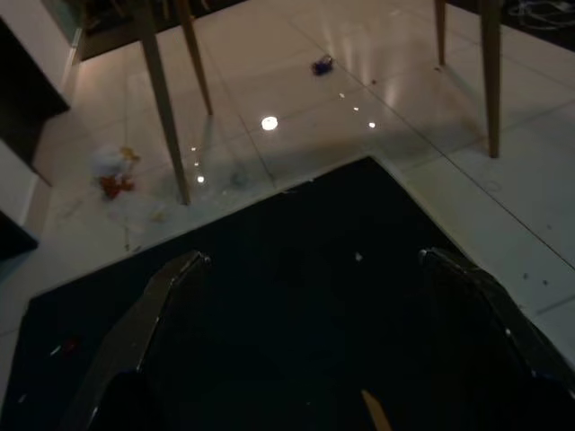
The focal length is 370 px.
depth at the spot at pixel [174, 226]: 1199 millimetres
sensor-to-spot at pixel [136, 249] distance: 1172 millimetres
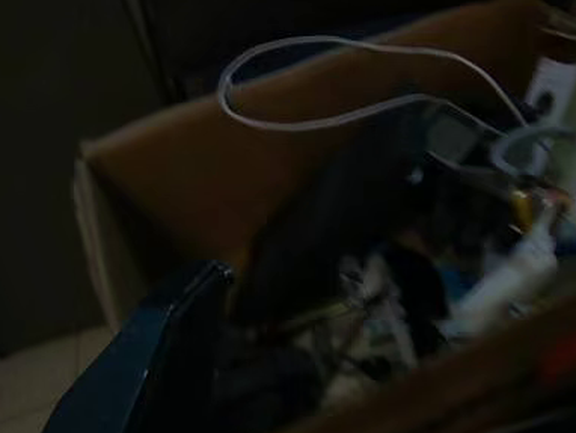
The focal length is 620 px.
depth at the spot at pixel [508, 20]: 574 millimetres
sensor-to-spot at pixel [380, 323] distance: 499 millimetres
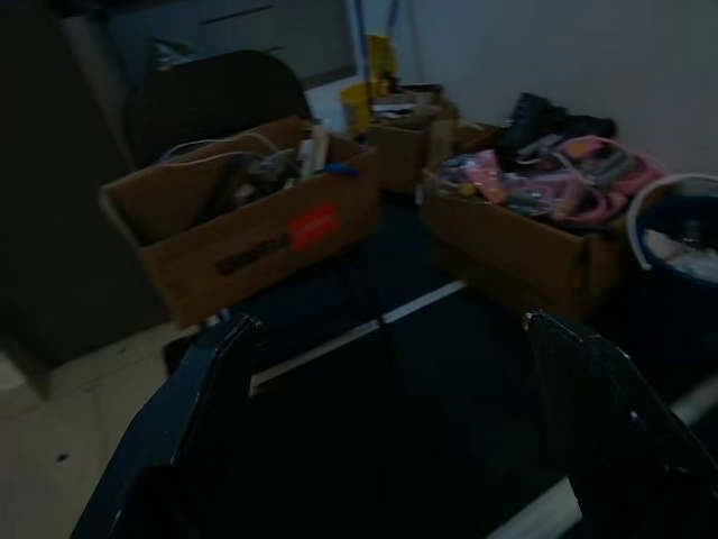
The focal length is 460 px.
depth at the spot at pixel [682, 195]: 1020 millimetres
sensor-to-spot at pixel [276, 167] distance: 883 millimetres
